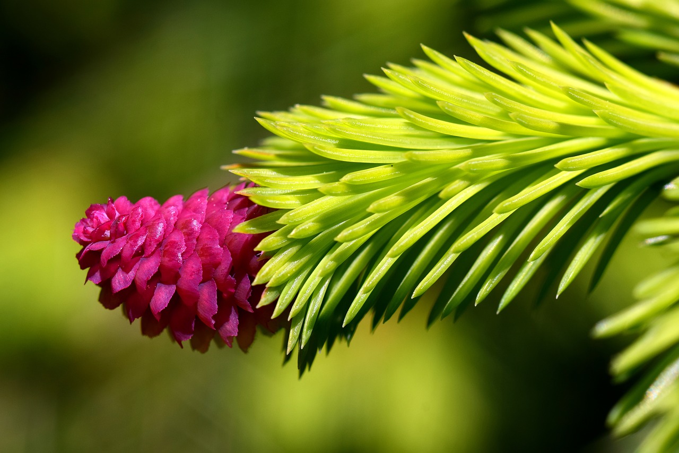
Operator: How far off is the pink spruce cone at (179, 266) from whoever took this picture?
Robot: About 2.7 in.
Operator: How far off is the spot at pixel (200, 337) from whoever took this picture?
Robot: About 2.9 in.
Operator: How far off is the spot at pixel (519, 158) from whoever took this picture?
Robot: About 2.6 in.
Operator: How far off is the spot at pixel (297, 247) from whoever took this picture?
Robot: About 2.7 in.
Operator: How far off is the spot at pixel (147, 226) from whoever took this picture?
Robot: About 2.8 in.
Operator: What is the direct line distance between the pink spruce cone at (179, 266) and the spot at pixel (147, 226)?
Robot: About 0.2 in.
